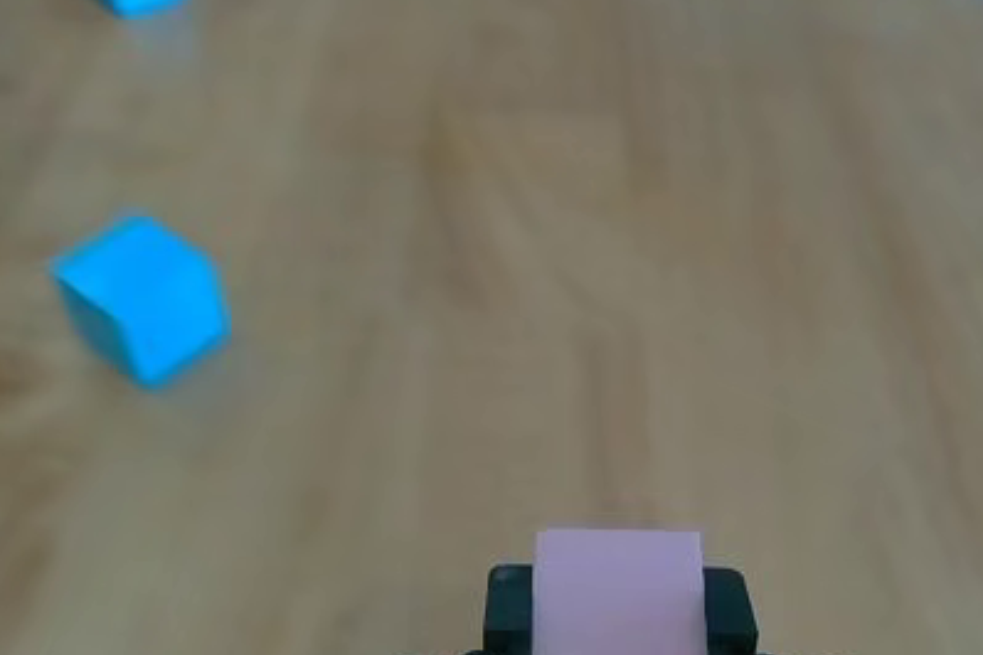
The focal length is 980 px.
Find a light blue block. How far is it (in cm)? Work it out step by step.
Position in the image: (144, 291)
Opposite edges: (103, 230), (187, 363)
Size in pixels = sqrt((187 - 103)^2 + (363 - 230)^2) = 157 px
Real size ≈ 4.4 cm
Depth = focal length * real size / size in pixels = 980 * 4.4 / 157 = 27.5 cm
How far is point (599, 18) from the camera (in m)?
0.423
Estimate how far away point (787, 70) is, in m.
0.408
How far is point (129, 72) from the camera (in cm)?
37.2
